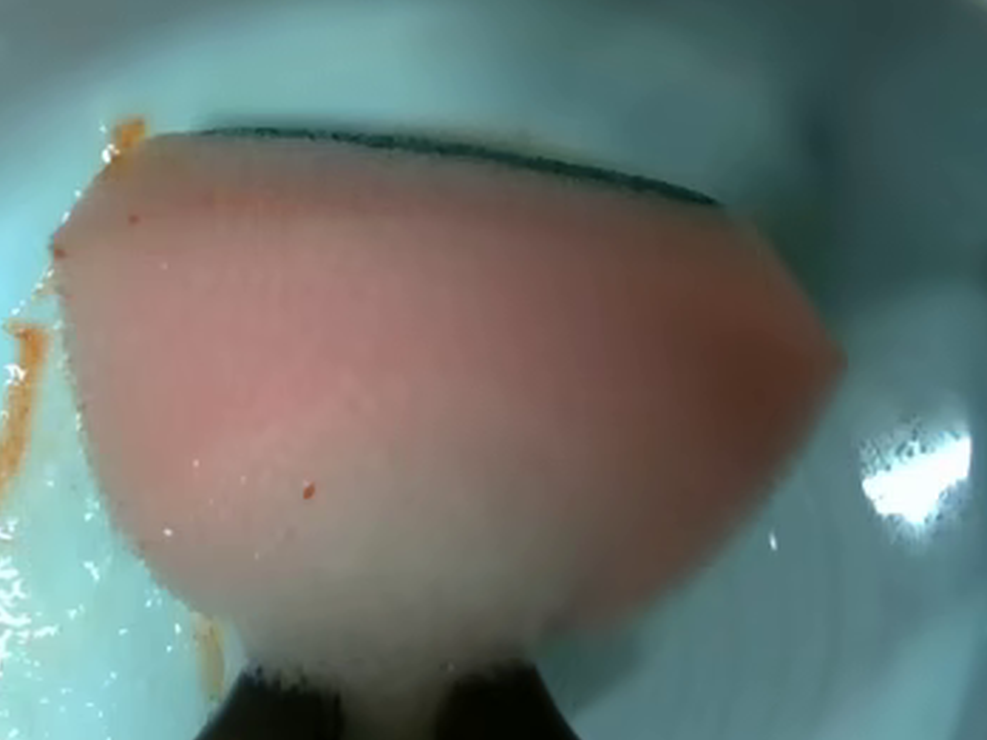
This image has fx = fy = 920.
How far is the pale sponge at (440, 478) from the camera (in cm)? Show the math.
Real size ≈ 4.4 cm
Edges: (435, 673), (451, 149)
Apparent size = √((451 − 435)² + (673 − 149)²) = 524 px
Distance from the camera = focal length × real size ÷ apparent size = 920 × 4.4 ÷ 524 = 7.7 cm
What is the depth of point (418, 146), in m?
0.094
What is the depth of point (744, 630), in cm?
11.6
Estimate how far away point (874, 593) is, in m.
0.118
